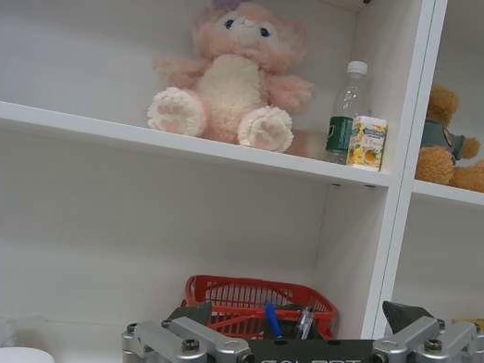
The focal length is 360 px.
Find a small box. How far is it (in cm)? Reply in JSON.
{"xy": [370, 130], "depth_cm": 52.9}
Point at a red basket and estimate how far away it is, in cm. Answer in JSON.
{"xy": [239, 298], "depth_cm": 71.6}
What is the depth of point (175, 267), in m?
0.693
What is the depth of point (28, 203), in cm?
62.1
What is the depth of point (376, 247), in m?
0.524
